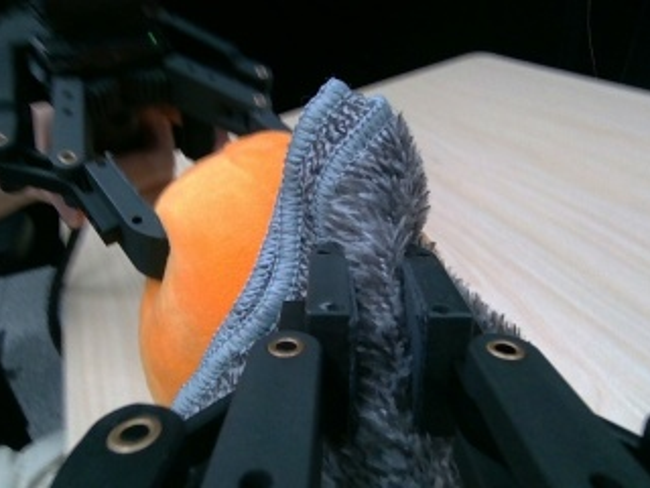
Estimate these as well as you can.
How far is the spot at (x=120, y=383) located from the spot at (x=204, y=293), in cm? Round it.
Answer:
Around 19 cm.
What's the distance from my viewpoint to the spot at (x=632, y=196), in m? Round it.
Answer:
Depth: 0.33 m.
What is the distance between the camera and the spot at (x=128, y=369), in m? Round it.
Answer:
The spot at (x=128, y=369) sits about 0.27 m away.
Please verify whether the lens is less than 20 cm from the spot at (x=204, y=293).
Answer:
Yes.
